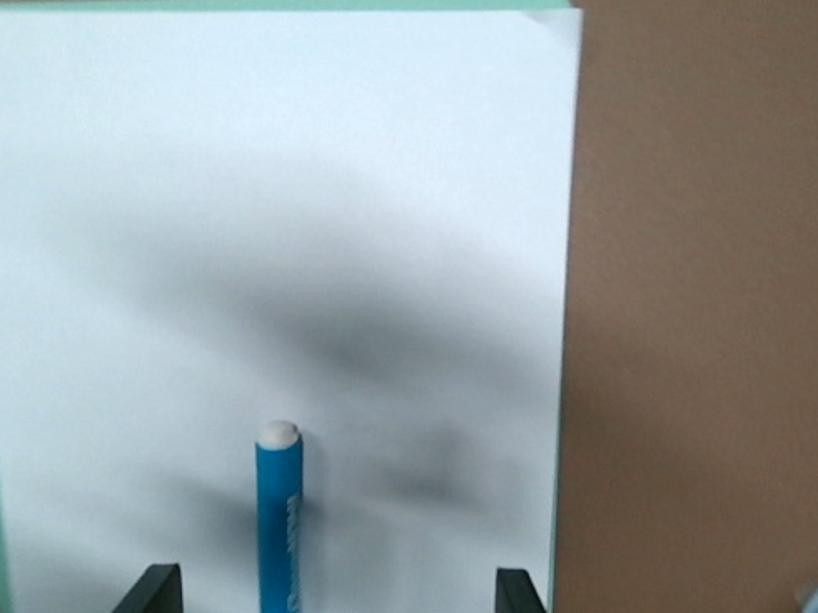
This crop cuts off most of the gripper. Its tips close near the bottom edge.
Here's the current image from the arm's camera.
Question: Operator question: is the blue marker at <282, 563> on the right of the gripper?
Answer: No.

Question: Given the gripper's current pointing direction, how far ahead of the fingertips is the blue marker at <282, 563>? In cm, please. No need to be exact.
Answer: About 7 cm.

